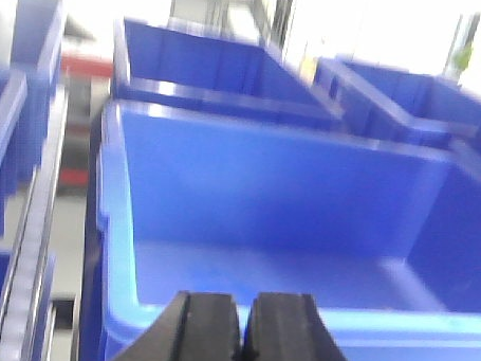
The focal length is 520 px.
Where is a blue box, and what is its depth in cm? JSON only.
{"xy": [173, 67], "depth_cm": 108.5}
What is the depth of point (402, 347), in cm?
38.1
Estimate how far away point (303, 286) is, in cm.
64.3
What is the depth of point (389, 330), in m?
0.36
